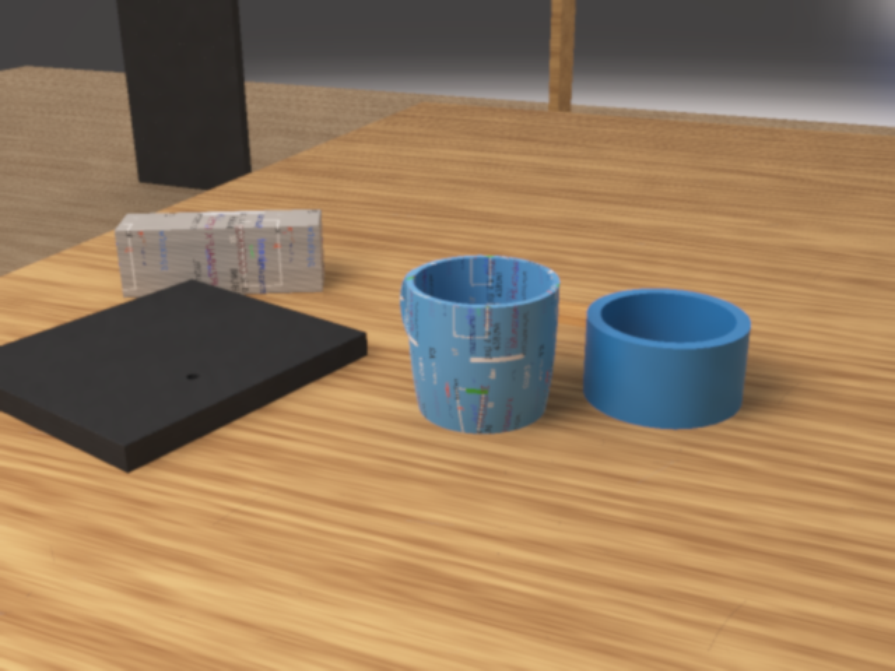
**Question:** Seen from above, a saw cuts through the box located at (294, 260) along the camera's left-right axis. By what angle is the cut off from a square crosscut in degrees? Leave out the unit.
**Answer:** 86

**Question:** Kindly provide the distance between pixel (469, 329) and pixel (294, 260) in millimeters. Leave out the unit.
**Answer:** 257

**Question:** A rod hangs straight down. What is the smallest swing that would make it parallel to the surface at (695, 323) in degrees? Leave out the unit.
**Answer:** 0

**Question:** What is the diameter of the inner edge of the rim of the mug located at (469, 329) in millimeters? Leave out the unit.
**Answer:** 76

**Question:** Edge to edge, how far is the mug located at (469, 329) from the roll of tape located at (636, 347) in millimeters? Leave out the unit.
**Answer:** 19

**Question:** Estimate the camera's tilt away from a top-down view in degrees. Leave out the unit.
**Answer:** 67

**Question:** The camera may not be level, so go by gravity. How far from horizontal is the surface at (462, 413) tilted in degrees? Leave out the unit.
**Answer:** 82

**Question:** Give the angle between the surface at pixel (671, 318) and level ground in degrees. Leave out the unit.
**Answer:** 90

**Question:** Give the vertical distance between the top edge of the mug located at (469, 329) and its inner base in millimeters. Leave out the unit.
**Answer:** 71

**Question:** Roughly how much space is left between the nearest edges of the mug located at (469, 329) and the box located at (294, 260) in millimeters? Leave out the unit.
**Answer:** 142

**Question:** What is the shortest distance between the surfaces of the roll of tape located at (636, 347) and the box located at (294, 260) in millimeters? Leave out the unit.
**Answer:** 230

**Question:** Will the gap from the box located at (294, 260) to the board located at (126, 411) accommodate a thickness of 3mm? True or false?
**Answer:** True

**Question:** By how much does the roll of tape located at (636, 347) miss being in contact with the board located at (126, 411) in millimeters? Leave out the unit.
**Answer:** 138

